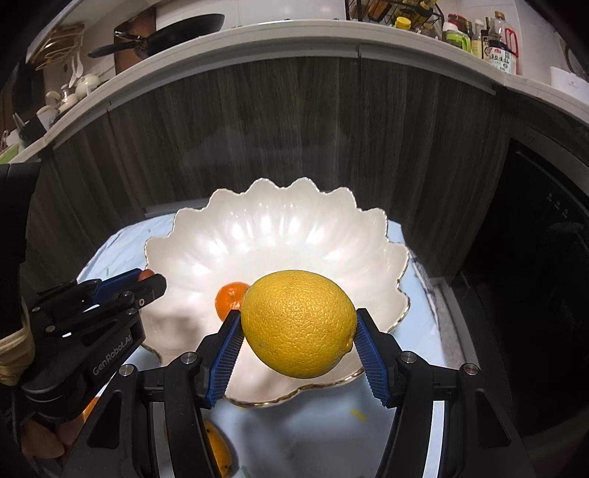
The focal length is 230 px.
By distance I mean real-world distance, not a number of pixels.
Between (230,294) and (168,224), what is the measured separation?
261mm

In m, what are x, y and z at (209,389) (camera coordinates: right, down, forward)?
(-0.030, 0.047, 0.063)

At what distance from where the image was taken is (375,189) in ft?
1.642

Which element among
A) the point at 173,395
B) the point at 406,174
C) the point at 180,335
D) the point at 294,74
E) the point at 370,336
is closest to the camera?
the point at 173,395

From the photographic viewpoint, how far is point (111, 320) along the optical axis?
0.279ft

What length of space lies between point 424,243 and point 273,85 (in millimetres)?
581

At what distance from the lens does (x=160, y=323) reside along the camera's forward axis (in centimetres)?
18.8

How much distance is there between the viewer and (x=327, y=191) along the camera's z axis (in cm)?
51.0

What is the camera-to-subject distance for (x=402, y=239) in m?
0.286

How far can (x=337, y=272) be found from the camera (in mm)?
261

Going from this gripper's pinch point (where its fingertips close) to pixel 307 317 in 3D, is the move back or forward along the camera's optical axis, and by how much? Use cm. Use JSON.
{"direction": "back", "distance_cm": 3.7}

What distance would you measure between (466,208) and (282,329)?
663 millimetres

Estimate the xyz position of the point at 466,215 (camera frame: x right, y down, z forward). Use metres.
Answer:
(0.493, -0.111, 0.521)

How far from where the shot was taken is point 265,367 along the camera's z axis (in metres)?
0.185

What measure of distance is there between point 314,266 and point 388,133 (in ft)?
1.126

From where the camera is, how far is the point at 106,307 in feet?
0.308

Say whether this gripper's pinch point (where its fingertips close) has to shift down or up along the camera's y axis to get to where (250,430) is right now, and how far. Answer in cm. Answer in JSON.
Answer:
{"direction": "down", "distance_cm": 11.4}

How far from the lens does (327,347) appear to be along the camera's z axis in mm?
90

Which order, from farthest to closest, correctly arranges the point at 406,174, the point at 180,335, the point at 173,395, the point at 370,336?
1. the point at 406,174
2. the point at 180,335
3. the point at 370,336
4. the point at 173,395

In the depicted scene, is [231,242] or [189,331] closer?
[189,331]

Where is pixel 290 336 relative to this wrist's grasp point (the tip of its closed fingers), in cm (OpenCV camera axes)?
(-0.4, -0.2, -3.9)

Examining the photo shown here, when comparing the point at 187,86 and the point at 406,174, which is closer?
the point at 187,86

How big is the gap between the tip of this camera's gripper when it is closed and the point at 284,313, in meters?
0.038

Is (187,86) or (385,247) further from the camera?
(187,86)

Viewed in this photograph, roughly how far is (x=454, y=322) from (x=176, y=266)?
2.791 feet

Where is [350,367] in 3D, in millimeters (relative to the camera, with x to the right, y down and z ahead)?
(35, 75, 133)

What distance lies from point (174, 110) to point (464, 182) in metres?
0.718
